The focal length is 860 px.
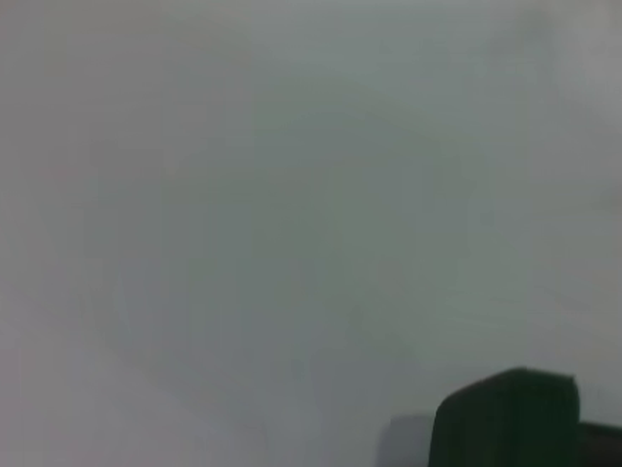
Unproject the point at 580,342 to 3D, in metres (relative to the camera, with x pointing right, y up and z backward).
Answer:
(0.090, -0.037, -0.288)

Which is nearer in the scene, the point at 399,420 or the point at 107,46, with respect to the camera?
the point at 399,420

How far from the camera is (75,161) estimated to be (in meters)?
0.327

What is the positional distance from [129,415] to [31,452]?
1.32 inches

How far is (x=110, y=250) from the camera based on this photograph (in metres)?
0.312

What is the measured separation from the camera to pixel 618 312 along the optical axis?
0.291m

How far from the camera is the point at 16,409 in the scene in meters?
0.294

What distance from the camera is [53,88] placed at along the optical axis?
1.115 feet

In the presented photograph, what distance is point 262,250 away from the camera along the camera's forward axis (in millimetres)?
309

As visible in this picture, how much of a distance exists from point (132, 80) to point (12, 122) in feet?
0.157

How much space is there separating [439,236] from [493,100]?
5.8 centimetres

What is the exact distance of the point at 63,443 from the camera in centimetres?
28.9

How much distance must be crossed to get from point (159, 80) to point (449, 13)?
11.5 cm

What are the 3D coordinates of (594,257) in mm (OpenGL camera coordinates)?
(98, -8, -298)

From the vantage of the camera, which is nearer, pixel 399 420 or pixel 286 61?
pixel 399 420

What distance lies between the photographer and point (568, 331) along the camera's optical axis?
0.949 feet

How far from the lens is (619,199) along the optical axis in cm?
30.5

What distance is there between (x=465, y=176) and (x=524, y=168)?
0.022 m

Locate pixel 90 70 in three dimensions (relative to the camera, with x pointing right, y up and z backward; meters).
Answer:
(-0.085, 0.063, -0.341)

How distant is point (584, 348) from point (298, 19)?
16.6 cm
